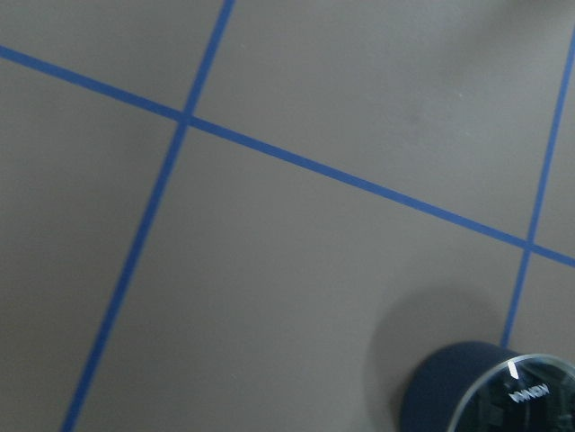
How far is pixel (126, 261) from me, looking through this camera?
a) 52.8 cm
b) 26.8 cm
c) 37.6 cm
d) 19.1 cm
c
Estimate the camera's range to pixel (254, 375).
a) 39.8 cm
b) 18.6 cm
a
What's the distance between pixel (215, 116) and pixel (310, 377)?
a) 13.0 cm
b) 18.8 cm
c) 27.1 cm
c
How far into the scene is pixel (92, 403), counting from the camera?
a) 134.2 cm
b) 69.9 cm
c) 19.0 cm
d) 36.4 cm
d
Range to pixel (310, 377)?
a) 90.4 cm
b) 27.7 cm
c) 61.0 cm
d) 41.1 cm
d
Estimate the distance that separates pixel (163, 207) and pixel (254, 375).
a) 18.1 cm
b) 34.9 cm
a
How far does the camera sit from pixel (571, 368)?
a) 54.4 cm
b) 37.6 cm
b
Find the distance between pixel (163, 207) and the camera.
a) 23.8 cm
b) 62.5 cm
c) 14.7 cm
d) 38.6 cm
d
